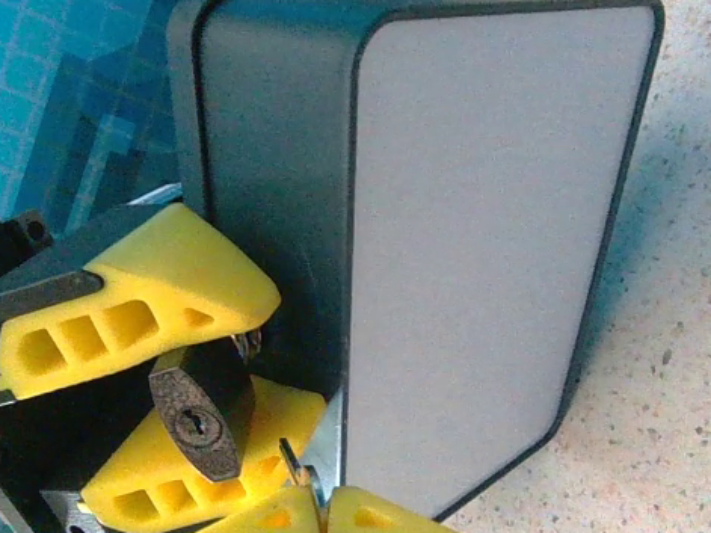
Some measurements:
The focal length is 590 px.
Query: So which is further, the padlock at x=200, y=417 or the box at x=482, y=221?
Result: The box.
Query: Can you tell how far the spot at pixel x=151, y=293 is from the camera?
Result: Approximately 121 millimeters.
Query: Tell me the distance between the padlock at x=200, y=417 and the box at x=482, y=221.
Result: Approximately 90 millimeters.
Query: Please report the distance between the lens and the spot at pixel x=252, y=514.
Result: Approximately 79 millimeters.
